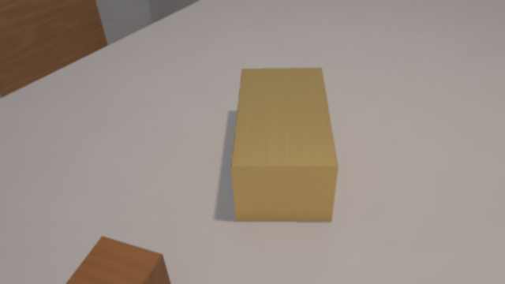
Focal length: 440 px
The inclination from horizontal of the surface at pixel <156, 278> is 90 degrees.
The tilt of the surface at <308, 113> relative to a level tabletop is 0 degrees.
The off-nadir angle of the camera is 50 degrees.
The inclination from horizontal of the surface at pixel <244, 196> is 90 degrees.
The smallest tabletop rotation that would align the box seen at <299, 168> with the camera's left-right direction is 88 degrees.
